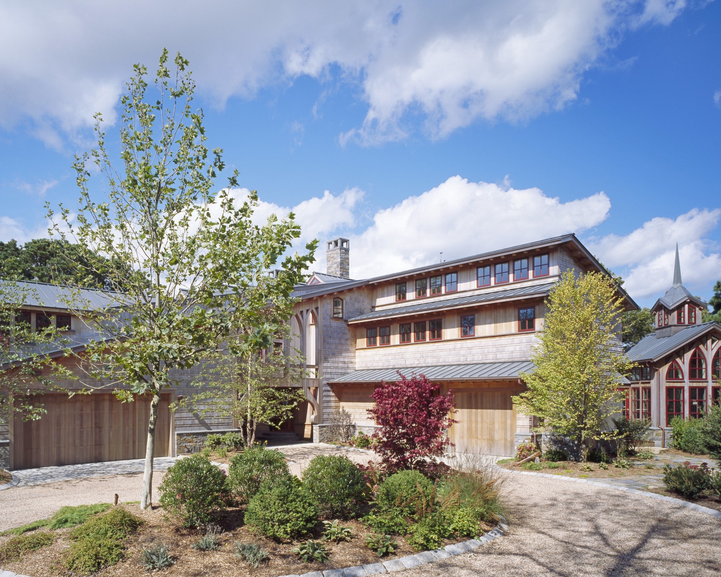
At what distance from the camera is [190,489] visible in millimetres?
7325

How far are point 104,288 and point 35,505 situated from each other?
5472 mm

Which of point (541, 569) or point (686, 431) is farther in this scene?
point (686, 431)

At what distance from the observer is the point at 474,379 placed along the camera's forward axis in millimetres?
18163

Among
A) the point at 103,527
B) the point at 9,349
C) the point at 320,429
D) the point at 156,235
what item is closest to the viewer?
the point at 103,527

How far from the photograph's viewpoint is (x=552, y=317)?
1649cm

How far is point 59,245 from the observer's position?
8344mm

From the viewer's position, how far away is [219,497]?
7616 millimetres

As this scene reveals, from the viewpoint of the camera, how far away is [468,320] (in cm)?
2094

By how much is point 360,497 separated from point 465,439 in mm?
11961

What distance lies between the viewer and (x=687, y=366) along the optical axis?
2350 cm

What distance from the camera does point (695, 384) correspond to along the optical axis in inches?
927

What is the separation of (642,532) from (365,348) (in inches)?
650

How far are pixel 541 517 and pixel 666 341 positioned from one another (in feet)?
60.3

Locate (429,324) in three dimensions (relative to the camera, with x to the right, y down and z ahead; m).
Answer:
(2.91, 1.61, 22.18)

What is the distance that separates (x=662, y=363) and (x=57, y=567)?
79.4ft

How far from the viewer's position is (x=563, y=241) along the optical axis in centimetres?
1891

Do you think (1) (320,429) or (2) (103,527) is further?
(1) (320,429)

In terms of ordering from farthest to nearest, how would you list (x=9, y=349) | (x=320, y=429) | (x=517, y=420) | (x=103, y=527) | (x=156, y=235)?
(x=320, y=429) → (x=517, y=420) → (x=9, y=349) → (x=156, y=235) → (x=103, y=527)

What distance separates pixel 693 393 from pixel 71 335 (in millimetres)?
26349

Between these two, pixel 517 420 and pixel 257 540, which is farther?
pixel 517 420

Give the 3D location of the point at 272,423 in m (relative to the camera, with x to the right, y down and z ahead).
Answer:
(-3.52, 5.44, 20.09)

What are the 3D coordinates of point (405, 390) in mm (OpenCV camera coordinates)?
(869, 2031, 10056)
